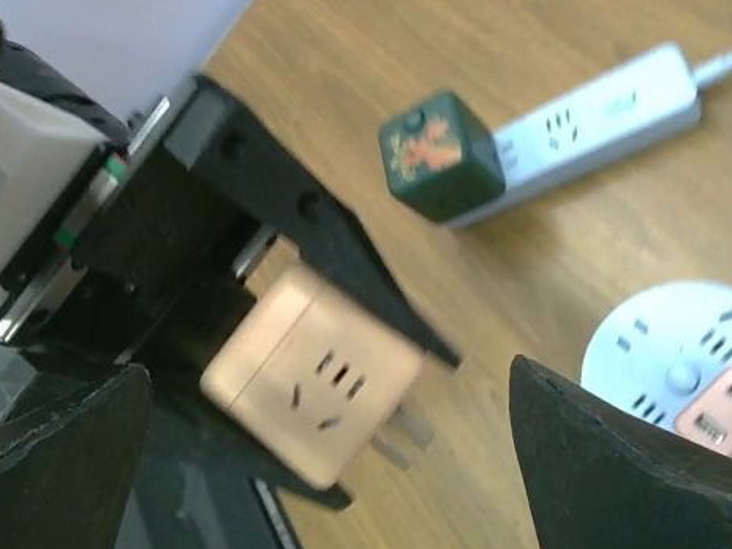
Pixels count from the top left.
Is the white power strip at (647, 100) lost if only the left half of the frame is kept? Yes.
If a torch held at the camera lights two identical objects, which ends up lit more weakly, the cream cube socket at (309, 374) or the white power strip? The white power strip.
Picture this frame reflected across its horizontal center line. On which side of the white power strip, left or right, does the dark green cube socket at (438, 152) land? Left.
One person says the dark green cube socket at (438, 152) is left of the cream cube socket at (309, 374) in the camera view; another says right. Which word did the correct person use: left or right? Right.
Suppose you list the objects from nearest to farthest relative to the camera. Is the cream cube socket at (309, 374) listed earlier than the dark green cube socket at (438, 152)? Yes.
